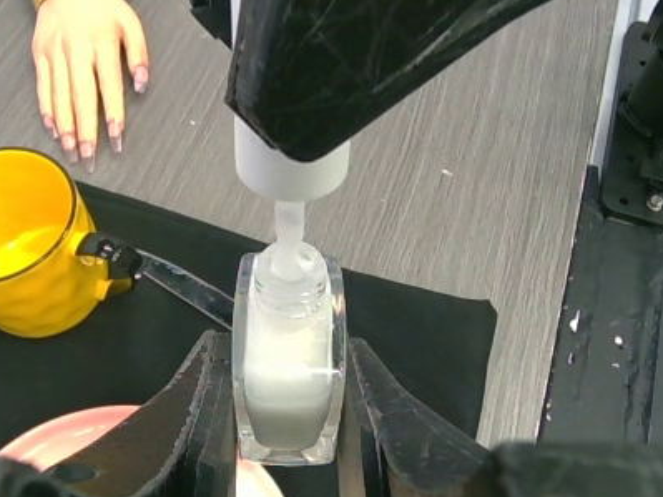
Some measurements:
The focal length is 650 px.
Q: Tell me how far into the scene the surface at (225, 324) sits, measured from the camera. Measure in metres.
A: 0.401 metres
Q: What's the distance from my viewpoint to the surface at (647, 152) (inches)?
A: 19.0 inches
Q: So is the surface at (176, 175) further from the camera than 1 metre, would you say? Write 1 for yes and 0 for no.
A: 0
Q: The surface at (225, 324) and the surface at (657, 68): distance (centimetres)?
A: 33.9 centimetres
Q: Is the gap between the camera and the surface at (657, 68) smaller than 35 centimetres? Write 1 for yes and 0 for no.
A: 0
